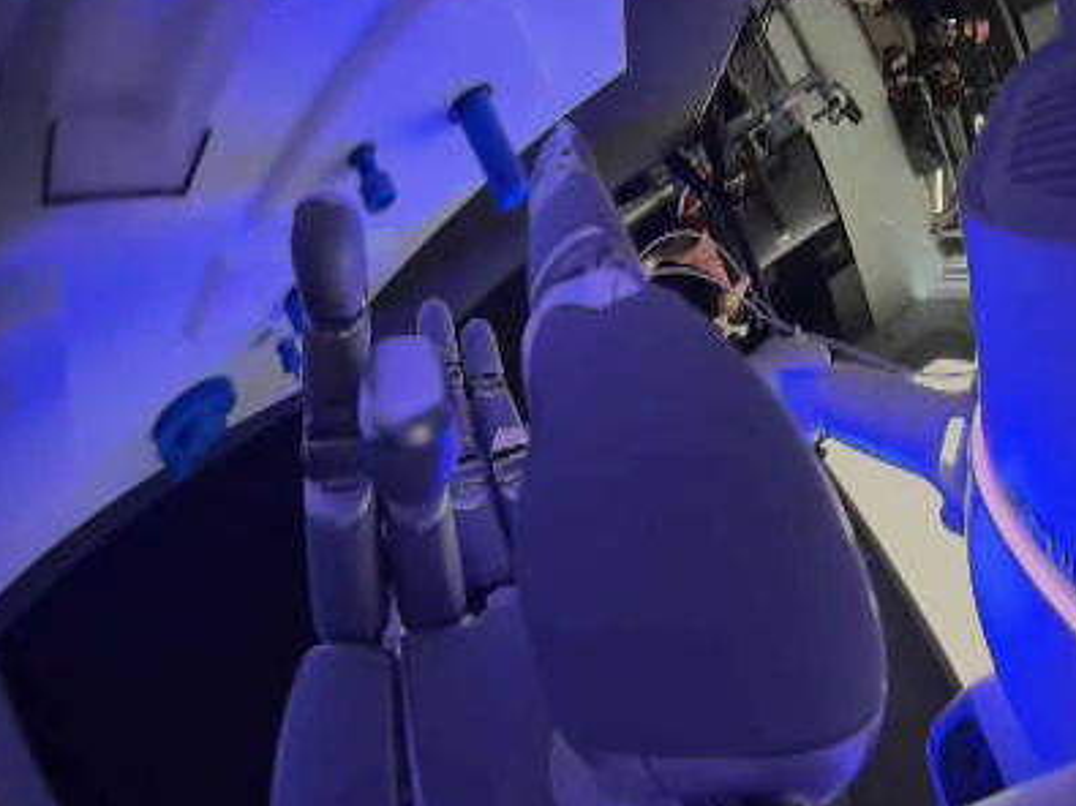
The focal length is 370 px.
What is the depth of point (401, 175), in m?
0.157
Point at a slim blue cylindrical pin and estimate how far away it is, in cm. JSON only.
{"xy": [475, 113], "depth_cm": 13.4}
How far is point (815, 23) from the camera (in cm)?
184.5
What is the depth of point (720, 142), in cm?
52.5
